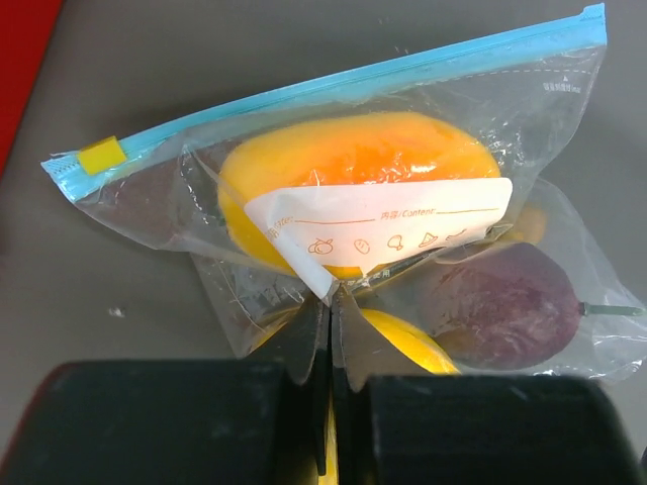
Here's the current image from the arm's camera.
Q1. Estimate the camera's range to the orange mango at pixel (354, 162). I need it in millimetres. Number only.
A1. 131

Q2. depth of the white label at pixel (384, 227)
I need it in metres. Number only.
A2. 0.14

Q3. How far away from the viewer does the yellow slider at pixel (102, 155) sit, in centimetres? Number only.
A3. 15

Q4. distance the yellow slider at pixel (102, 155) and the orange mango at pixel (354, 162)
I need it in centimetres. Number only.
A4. 9

